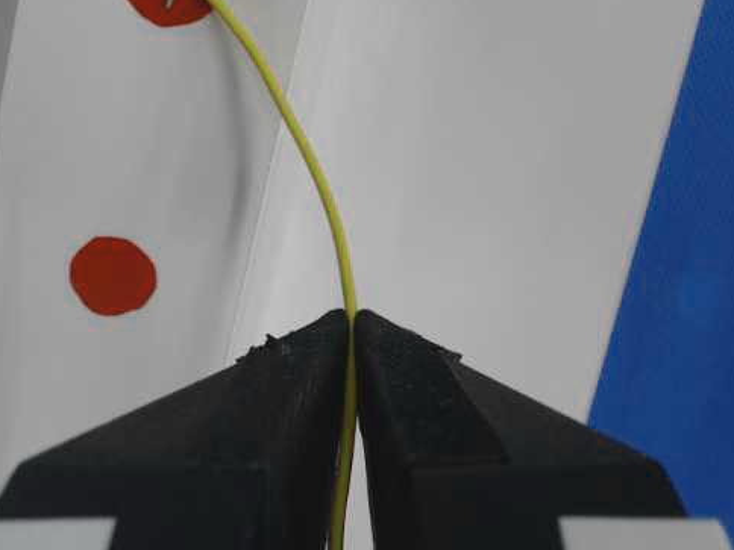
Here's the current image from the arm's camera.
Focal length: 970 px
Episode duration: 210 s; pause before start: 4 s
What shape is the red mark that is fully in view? Roughly round
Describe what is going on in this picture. A gripper with two black fingers is holding a thin yellow cable or cord. Behind it are white, flat surfaces, one of them marked with red spots. A strip of blue shows along the right side.
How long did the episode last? 210 s
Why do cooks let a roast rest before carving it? Resting helps the meat keep more of its juices when it is cut.
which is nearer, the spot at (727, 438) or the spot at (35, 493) the spot at (35, 493)
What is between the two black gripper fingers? A thin yellow cable or cord is between the fingers.
